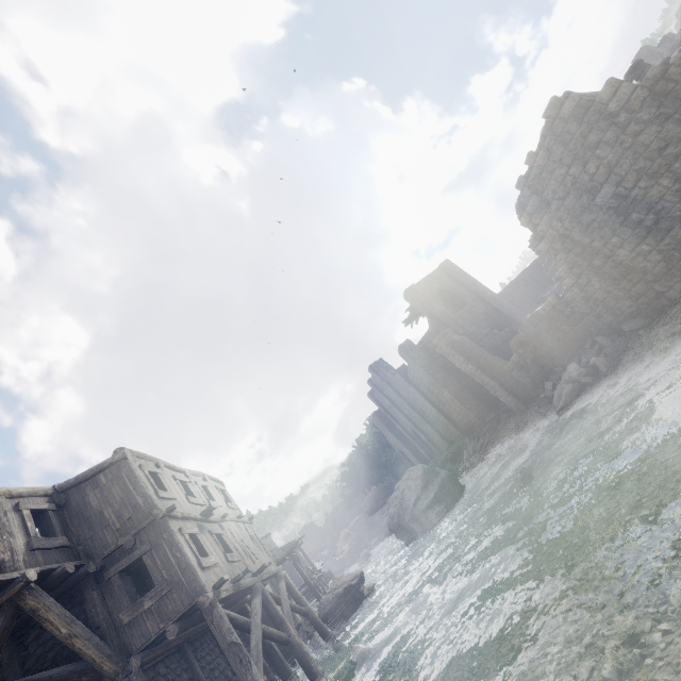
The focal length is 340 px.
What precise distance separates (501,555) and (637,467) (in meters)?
4.68

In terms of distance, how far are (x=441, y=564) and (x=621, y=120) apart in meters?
17.2

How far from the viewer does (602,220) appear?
40.3ft

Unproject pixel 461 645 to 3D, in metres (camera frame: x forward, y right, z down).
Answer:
(7.82, 2.78, 7.01)

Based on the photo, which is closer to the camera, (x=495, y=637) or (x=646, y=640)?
(x=646, y=640)

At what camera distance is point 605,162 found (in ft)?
36.9

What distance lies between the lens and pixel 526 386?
20766 mm

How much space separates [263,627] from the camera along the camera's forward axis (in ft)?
37.1

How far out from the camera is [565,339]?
647 inches

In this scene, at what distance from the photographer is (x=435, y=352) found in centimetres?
2944

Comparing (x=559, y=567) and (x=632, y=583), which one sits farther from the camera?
(x=559, y=567)

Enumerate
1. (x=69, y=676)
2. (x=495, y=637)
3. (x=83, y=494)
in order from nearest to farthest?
(x=495, y=637) < (x=69, y=676) < (x=83, y=494)

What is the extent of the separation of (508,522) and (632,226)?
1108cm

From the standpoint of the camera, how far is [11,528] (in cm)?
868

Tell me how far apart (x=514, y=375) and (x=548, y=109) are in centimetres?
1421

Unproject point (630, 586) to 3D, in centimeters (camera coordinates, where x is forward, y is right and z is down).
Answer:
(521, 443, 377)

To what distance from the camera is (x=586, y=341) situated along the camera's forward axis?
51.2 feet

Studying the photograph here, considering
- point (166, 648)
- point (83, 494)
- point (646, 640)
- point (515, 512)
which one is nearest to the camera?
point (646, 640)

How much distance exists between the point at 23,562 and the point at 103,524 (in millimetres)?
2217

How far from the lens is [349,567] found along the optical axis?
41.6 meters

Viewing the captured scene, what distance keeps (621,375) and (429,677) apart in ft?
36.8

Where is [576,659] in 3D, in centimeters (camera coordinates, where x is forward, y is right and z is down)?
(492, 341, 461)

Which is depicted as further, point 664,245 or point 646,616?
point 664,245
